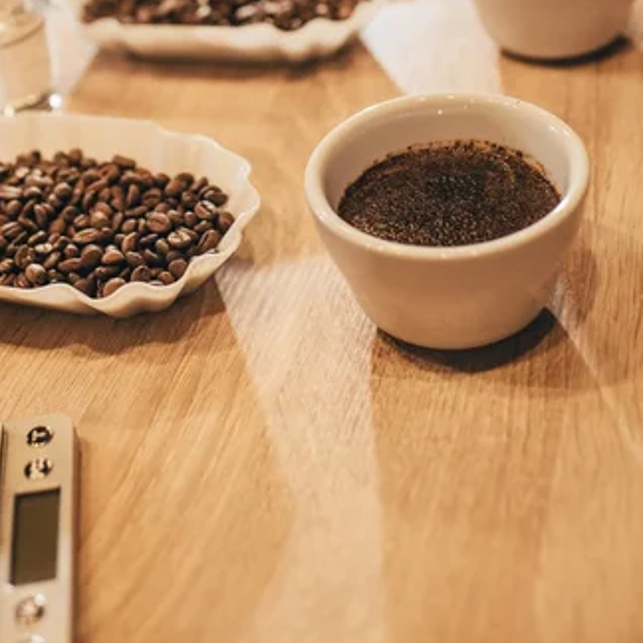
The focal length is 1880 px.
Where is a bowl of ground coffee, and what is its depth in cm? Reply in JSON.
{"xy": [449, 213], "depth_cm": 66.0}
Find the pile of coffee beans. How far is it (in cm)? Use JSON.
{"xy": [54, 225], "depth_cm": 70.1}
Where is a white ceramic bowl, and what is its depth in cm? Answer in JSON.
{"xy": [239, 36], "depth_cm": 82.6}
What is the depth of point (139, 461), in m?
0.636
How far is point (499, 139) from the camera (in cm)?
69.4
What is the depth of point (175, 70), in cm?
84.9
